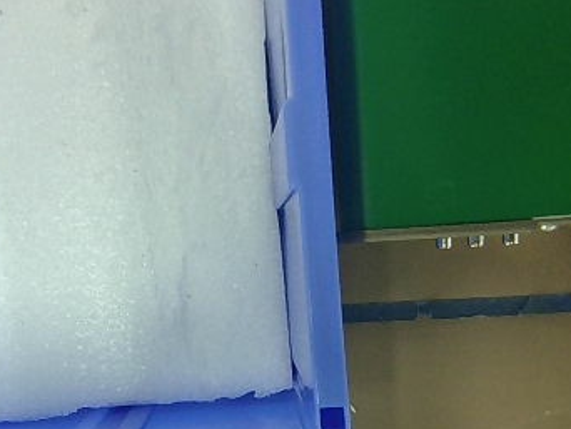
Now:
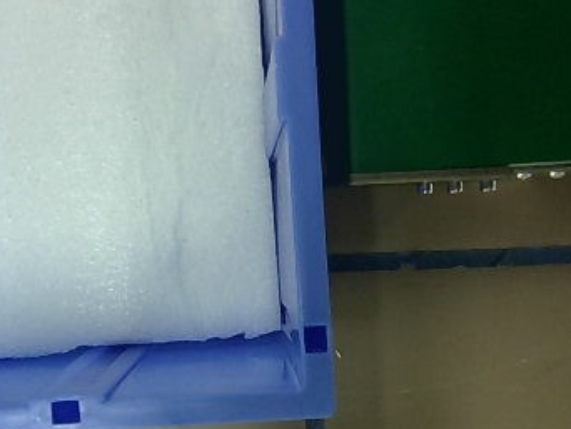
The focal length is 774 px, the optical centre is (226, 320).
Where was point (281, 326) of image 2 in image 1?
[292, 384]
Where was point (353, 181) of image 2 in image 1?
[367, 237]
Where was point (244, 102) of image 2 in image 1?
[250, 151]
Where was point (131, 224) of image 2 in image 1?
[133, 280]
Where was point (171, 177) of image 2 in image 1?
[174, 231]
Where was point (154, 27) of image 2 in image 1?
[154, 74]
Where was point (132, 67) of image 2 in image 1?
[132, 116]
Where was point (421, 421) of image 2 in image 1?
out of view
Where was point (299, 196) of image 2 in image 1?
[312, 268]
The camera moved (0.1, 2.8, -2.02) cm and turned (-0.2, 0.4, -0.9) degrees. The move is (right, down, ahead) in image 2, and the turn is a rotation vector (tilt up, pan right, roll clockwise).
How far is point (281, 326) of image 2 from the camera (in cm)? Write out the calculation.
Match in image 1: (292, 384)
Lens distortion: small
Corrected for the turn = (292, 384) rotated by (0.2, -0.4, 0.9) degrees = (286, 382)
Disparity in y = 382 - 326 = 56 px
Pixels from centre = 382 - 320 = 62 px
Depth = (focal length * move down - pixels from centre * move ahead) / disparity = (774 * 2.8 - 62 * (-2.02)) / 56 = (2167.2 - (-125.24)) / 56 = 2292.44 / 56 = 40.9 cm
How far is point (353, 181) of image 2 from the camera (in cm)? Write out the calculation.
Match in image 1: (367, 237)
Lens distortion: small
Corrected for the turn = (367, 237) rotated by (0.2, -0.4, 0.9) degrees = (363, 237)
Disparity in y = 237 - 181 = 56 px
Pixels from centre = 237 - 320 = -83 px
Depth = (focal length * move down - pixels from centre * move ahead) / disparity = (774 * 2.8 - (-83) * (-2.02)) / 56 = (2167.2 - 167.66) / 56 = 1999.54 / 56 = 35.7 cm
